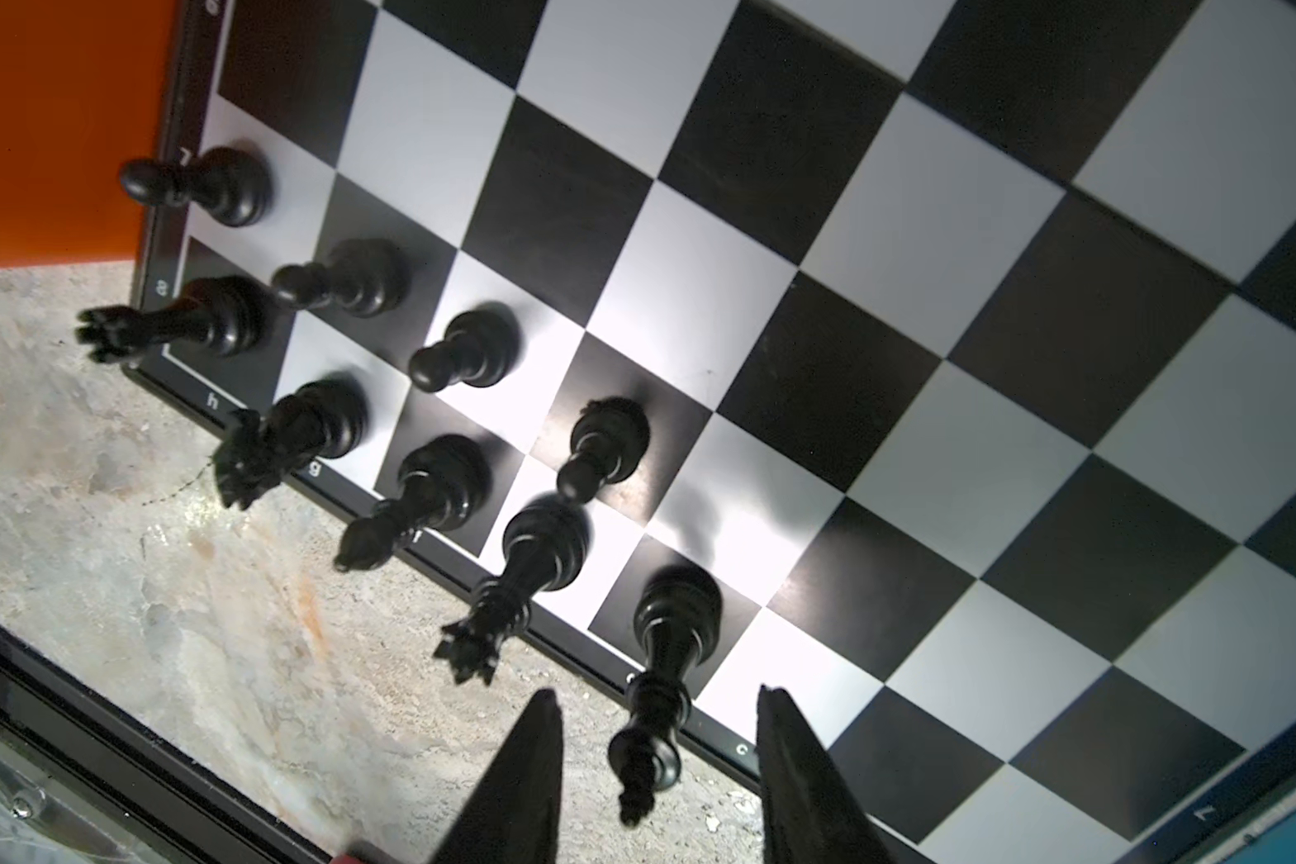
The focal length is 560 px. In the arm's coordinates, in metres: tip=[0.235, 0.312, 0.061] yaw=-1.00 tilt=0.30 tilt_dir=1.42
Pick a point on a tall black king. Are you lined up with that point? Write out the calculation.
Tall black king: at (670, 626)
Where the gripper would land: (666, 661)
Error right in the image ≈ -0.002 m
Error up in the image ≈ -0.003 m
Image right, in the arm's axes = (cos(yaw), sin(yaw)) = (cos(-1.00), sin(-1.00)) = (0.540, -0.841)
Image up, in the arm's axes = (-sin(yaw), cos(yaw)) = (0.841, 0.540)
Move = error right * image right + error up * image up = -0.002 * (0.540, -0.841) + (-0.003) * (0.841, 0.540) = (-0.004, 0.000) m
Goal = tip + move = (0.235, 0.312) + (-0.004, 0.000) = (0.231, 0.312) m
Distance to move = sqrt((-0.004)^2 + 0.000^2) = 0.004 m
Lined up (within 0.02 m)? 0.004 < 0.02, so yes
